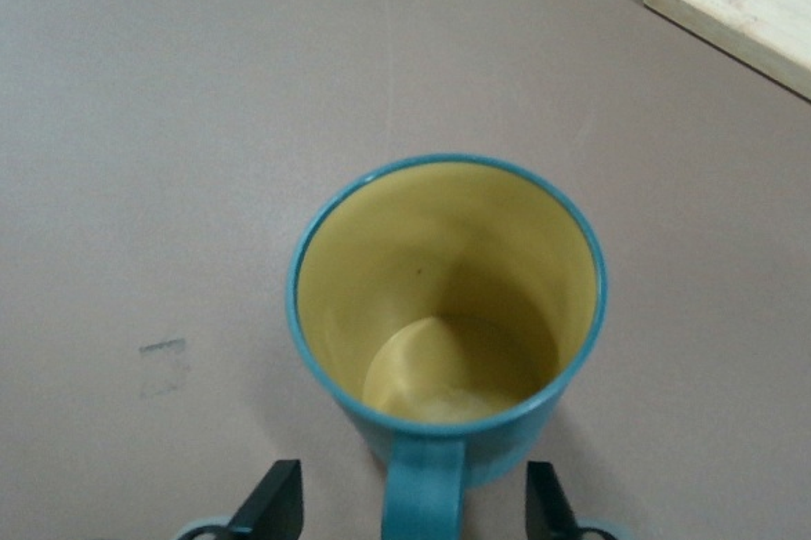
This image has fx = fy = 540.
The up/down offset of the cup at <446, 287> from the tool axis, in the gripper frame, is 2.5 inches up.
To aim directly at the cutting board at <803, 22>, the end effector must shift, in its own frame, up.
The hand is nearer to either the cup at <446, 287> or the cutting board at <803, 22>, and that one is the cup.
